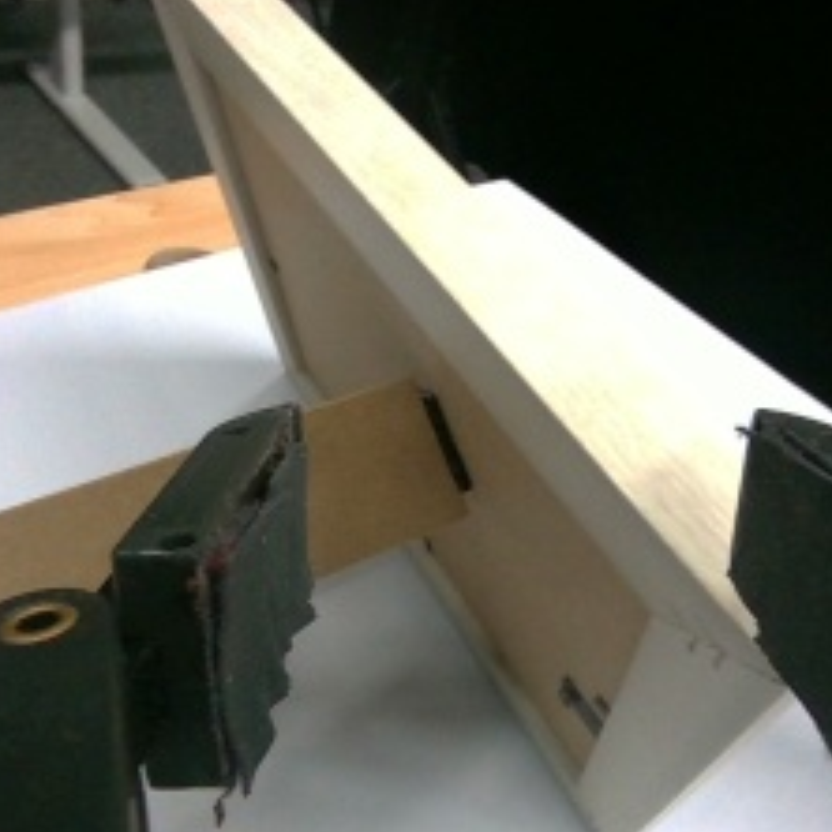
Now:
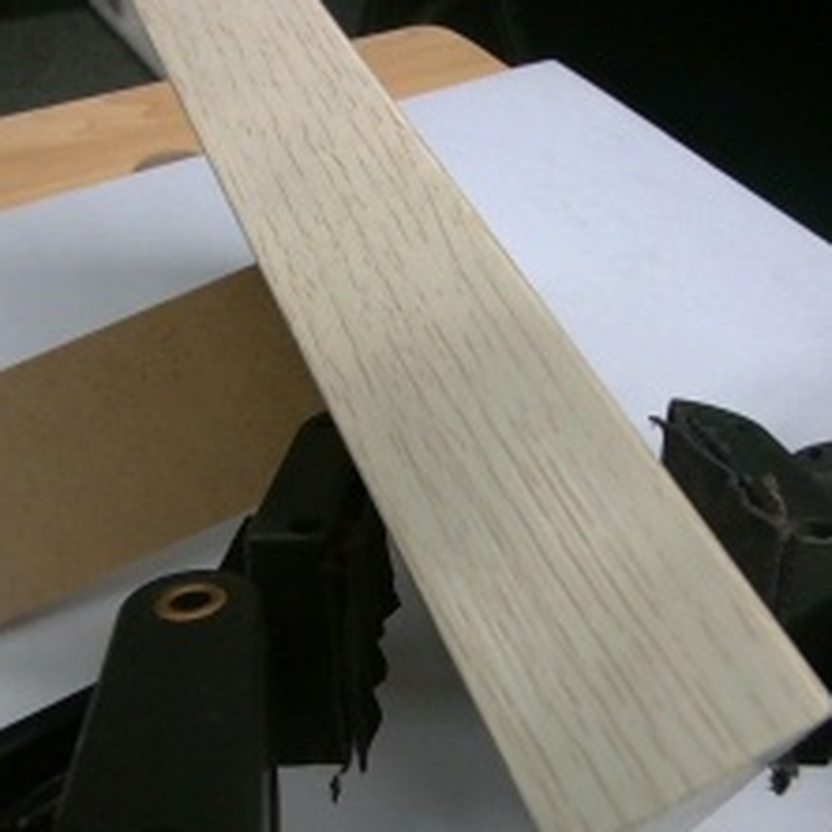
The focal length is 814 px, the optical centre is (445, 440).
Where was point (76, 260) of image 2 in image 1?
[112, 347]
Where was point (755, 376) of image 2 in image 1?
hidden
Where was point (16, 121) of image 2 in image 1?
[37, 216]
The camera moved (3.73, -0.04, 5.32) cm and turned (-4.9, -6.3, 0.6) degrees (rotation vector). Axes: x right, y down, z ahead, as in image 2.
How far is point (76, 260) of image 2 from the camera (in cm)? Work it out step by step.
Match in image 1: (112, 347)
Lens distortion: small
Corrected for the turn = (112, 347) rotated by (4.9, 6.3, -0.6) degrees = (208, 283)
Disparity in x = 208 − 76 = 132 px
Pixels from centre = 208 − 445 = -237 px
Depth = (focal length × move right − pixels from centre × move ahead) / disparity = (814 × 3.73 − (-237) × 5.32) / 132 = (3036.22 − (-1260.84)) / 132 = 4297.06 / 132 = 32.6 cm
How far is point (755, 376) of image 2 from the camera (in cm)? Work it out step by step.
Match in image 1: hidden, so can't triangulate
Estimated depth ≈ 35.8 cm
